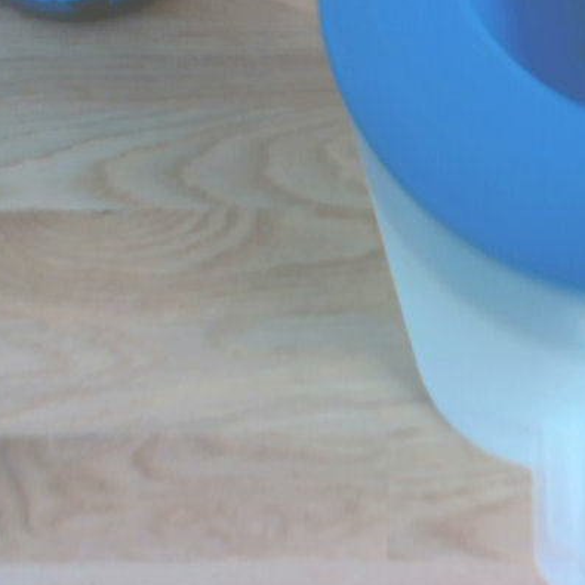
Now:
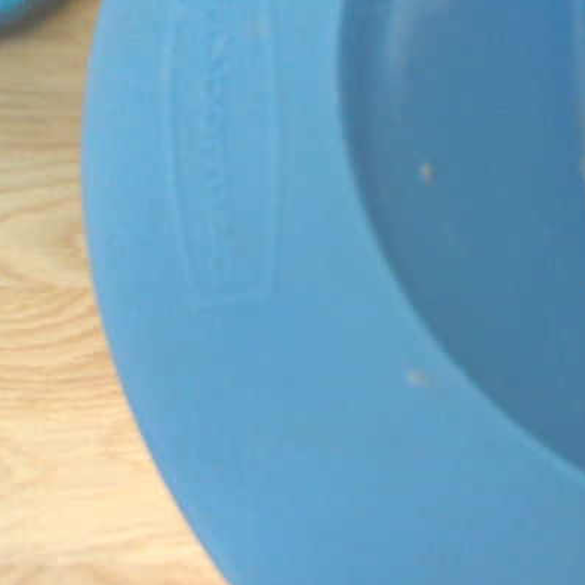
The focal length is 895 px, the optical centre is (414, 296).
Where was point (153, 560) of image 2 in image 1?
[250, 431]
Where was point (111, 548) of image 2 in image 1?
[215, 421]
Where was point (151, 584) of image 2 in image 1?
[249, 450]
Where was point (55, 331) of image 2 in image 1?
[166, 245]
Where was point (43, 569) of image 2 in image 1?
[157, 439]
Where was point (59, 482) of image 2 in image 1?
[171, 367]
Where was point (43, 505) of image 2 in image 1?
[157, 387]
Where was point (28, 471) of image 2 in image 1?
[144, 359]
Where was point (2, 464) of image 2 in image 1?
[122, 353]
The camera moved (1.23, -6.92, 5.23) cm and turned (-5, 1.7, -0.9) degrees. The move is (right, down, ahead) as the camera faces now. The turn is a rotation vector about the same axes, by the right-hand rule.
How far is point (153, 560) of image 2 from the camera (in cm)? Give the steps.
In image 1: (250, 431)
Lens distortion: small
Corrected for the turn = (250, 431) rotated by (5, -1.7, 0.9) degrees = (223, 350)
Disparity in y = 350 − 560 = -210 px
Pixels from centre = 350 − 296 = 54 px
Depth = (focal length × move down − pixels from centre × move ahead) ÷ disparity = (895 × (-6.92) − 54 × 5.23) ÷ (-210) = (-6193.4 − 282.42) ÷ (-210) = -6475.82 ÷ (-210) = 30.8 cm
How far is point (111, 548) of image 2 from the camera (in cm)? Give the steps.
In image 1: (215, 421)
Lens distortion: small
Corrected for the turn = (215, 421) rotated by (5, -1.7, 0.9) degrees = (187, 339)
Disparity in y = 339 − 548 = -209 px
Pixels from centre = 339 − 296 = 43 px
Depth = (focal length × move down − pixels from centre × move ahead) ÷ disparity = (895 × (-6.92) − 43 × 5.23) ÷ (-209) = (-6193.4 − 224.89) ÷ (-209) = -6418.29 ÷ (-209) = 30.7 cm
